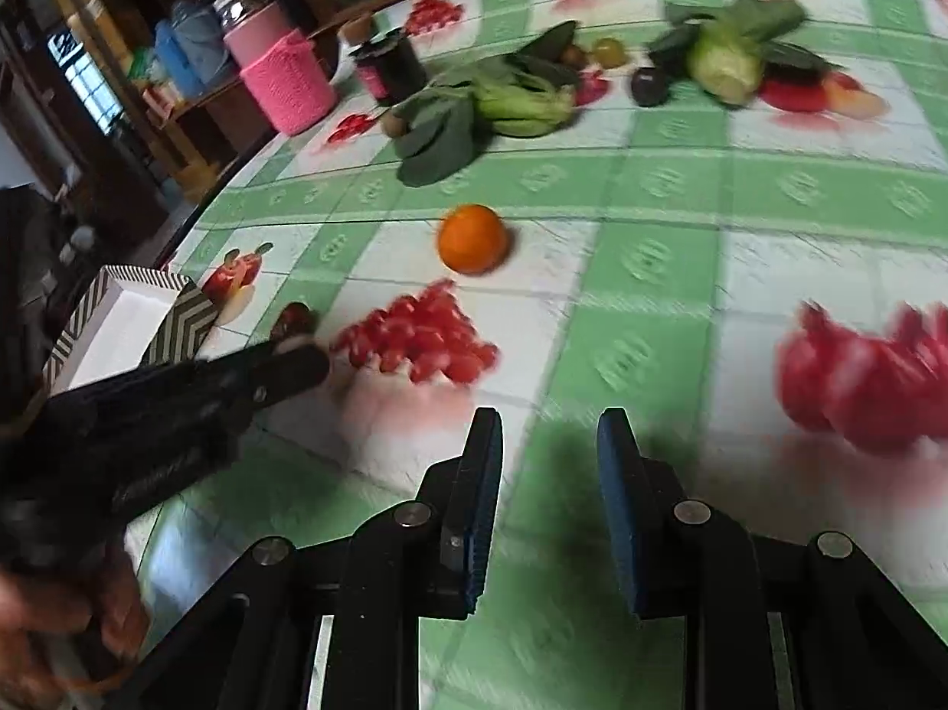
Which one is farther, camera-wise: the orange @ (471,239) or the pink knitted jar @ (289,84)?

pink knitted jar

